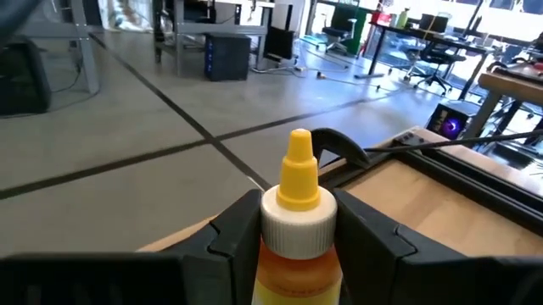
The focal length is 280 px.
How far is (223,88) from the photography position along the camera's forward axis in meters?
2.849

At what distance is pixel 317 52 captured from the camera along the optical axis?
4714 mm

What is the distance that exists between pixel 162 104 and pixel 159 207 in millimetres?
1261

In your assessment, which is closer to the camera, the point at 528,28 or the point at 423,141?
the point at 423,141

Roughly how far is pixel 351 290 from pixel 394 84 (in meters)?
4.309

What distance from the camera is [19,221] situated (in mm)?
1185

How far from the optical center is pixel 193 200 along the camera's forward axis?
1435mm

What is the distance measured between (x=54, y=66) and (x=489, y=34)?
4376mm

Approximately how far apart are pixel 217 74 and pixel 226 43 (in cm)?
32.5

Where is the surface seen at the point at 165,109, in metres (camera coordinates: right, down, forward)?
(-0.891, -0.378, 2.276)

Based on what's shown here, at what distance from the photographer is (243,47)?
2.922 meters

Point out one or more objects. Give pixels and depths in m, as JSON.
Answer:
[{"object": "yellow food coloring bottle", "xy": [296, 211], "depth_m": 0.090}]

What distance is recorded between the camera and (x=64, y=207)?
1.278 meters

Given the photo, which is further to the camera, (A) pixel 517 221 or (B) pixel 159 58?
(B) pixel 159 58

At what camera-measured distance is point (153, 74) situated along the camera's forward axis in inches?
115.00

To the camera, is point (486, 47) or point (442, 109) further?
point (486, 47)

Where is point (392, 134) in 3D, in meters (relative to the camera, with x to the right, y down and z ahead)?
(1.080, -0.189, 2.484)

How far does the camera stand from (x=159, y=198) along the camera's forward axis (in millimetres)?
1409
